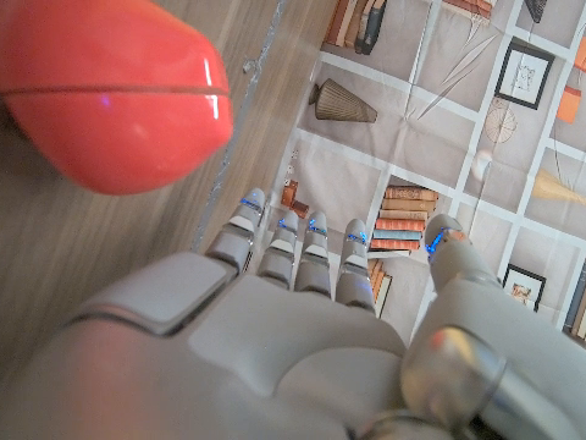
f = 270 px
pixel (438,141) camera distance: 19.9 inches
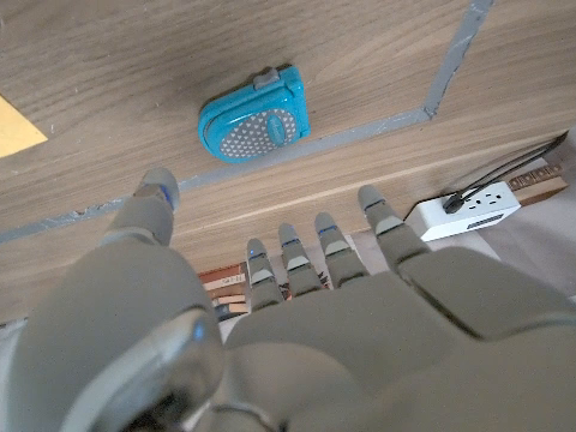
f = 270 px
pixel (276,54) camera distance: 7.5 inches
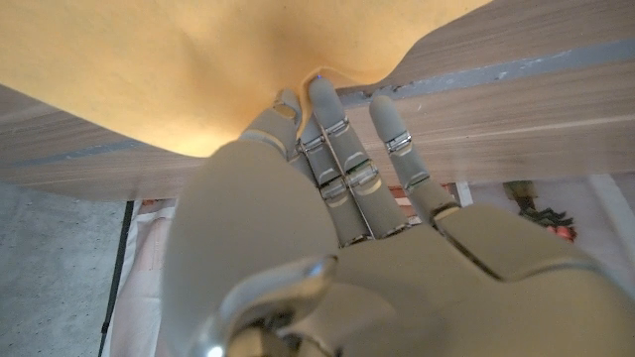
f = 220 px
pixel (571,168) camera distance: 12.6 inches
